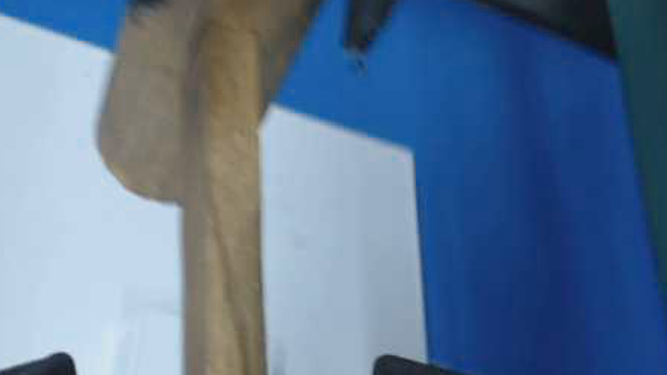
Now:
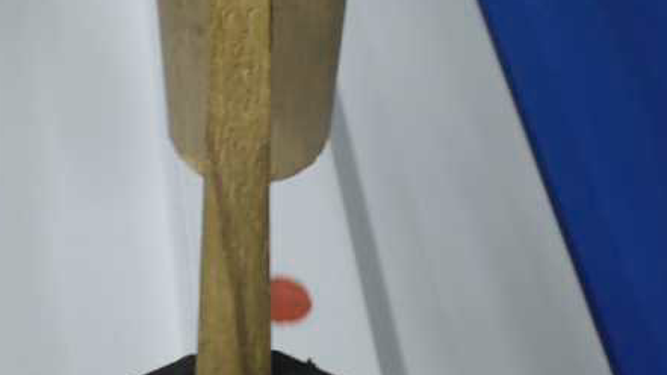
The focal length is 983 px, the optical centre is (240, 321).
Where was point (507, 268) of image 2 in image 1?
out of view
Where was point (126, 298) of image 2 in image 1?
out of view
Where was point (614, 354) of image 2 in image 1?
out of view
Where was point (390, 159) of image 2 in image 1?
out of view
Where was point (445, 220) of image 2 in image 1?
out of view
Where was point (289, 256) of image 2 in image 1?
out of view
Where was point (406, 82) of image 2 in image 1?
out of view
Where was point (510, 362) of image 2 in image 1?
out of view
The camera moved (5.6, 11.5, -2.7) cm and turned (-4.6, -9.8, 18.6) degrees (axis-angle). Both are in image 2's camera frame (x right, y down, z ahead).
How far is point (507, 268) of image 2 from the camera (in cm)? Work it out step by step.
Match in image 1: out of view, so can't triangulate
Depth ≈ 36.0 cm
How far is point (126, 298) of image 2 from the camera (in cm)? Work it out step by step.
Match in image 1: out of view, so can't triangulate
Depth ≈ 34.8 cm
